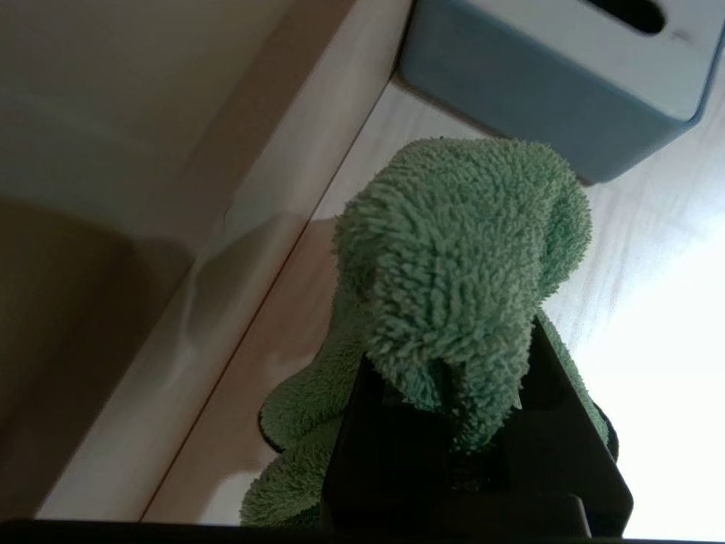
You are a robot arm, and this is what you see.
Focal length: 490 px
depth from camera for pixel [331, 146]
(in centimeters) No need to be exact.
25 cm.
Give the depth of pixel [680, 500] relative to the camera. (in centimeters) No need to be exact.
29 cm.
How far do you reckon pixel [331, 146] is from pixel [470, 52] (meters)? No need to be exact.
0.10 m.
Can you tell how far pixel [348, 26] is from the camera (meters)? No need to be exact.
0.17 m.
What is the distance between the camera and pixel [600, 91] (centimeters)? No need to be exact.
25 cm.
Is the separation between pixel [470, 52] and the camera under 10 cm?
No.
